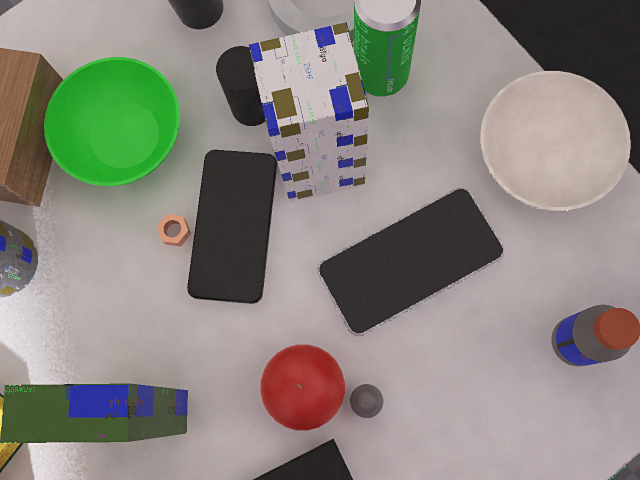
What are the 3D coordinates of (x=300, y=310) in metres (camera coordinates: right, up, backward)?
(-0.018, -0.064, -0.666)

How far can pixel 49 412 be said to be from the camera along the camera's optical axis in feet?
1.582

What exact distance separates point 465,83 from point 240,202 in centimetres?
24.3

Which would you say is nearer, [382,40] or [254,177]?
[382,40]

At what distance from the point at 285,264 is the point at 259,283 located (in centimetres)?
3.0

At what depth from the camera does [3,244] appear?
61.5cm

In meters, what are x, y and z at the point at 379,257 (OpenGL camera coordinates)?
(0.054, -0.016, -0.665)

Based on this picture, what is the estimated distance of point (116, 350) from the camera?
0.665 metres

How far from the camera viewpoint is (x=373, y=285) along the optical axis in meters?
0.660

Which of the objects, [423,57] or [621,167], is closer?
[621,167]

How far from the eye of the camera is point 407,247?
2.186 ft

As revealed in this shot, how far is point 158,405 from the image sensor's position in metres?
0.554

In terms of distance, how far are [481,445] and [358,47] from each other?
1.172ft

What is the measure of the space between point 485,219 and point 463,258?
42mm

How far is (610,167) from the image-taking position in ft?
2.167

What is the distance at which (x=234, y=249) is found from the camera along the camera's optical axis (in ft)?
2.207

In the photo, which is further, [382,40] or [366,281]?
[366,281]
